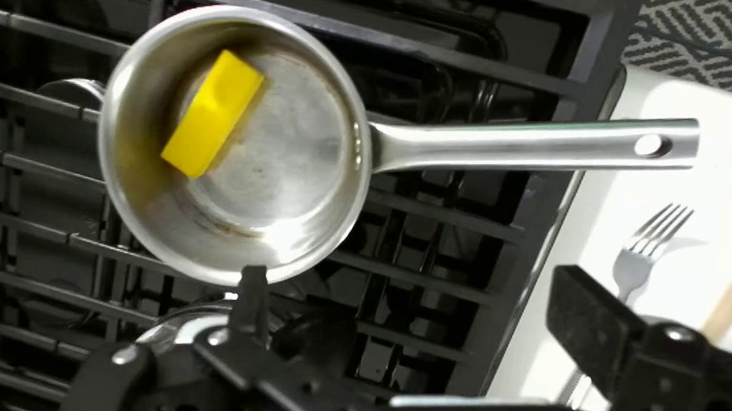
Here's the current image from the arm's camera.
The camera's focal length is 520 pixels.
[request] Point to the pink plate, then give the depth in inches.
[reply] This photo doesn't show any pink plate.
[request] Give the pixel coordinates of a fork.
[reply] (x=639, y=255)
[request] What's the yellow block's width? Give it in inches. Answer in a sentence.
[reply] My estimate is 1.3 in.
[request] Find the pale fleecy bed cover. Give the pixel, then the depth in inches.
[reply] I can't spot any pale fleecy bed cover.
